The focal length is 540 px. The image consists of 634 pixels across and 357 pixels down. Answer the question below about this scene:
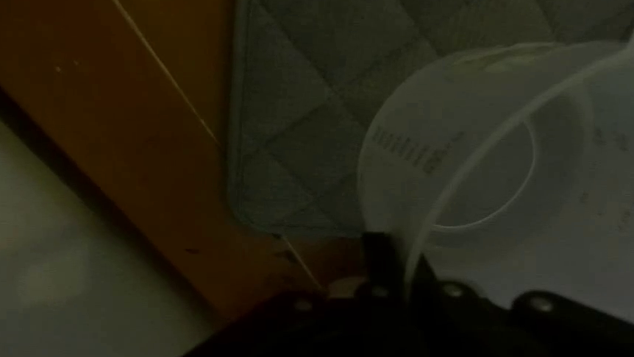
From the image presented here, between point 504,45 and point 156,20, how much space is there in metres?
0.181

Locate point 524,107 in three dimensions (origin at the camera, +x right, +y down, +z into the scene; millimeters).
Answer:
(50, -17, 135)

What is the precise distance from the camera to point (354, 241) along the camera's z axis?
0.389 meters

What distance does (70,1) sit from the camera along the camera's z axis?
262 mm

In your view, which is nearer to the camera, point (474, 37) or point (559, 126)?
point (559, 126)

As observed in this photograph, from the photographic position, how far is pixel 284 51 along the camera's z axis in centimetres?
28.4

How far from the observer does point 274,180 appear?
0.340m

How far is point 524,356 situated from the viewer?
9.7 centimetres

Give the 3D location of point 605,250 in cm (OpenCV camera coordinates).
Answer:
(11.2, 2.8, 21.5)

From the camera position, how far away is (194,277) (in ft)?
1.329

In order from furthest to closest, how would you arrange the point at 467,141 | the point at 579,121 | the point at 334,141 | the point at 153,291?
the point at 153,291, the point at 334,141, the point at 579,121, the point at 467,141

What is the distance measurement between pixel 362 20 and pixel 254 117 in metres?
0.080

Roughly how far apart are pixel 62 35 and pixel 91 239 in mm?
145

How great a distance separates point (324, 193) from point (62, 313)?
17.6 centimetres

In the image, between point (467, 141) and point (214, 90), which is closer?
point (467, 141)

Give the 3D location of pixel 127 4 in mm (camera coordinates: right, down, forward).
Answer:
(-94, -86, 266)

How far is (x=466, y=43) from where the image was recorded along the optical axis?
28.9 centimetres

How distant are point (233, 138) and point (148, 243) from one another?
0.145m

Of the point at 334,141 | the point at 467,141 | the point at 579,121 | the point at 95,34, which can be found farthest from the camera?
the point at 334,141

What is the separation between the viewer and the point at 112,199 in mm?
348

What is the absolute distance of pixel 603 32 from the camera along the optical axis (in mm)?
290

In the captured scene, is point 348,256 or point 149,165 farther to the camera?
point 348,256

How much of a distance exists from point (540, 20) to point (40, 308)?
31.4 centimetres
